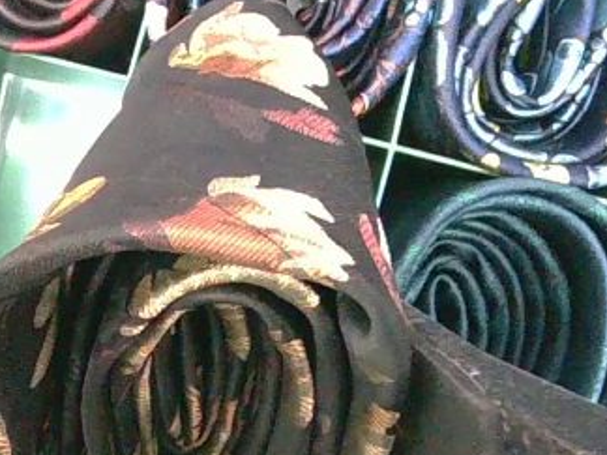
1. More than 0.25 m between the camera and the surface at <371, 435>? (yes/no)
No
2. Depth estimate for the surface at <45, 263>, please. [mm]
Around 94 mm
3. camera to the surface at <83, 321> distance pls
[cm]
Around 12.1 cm
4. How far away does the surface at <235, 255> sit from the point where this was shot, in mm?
Around 93 mm
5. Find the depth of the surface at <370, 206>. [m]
Around 0.114 m
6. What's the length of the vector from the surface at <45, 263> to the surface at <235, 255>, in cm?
Around 2.5 cm
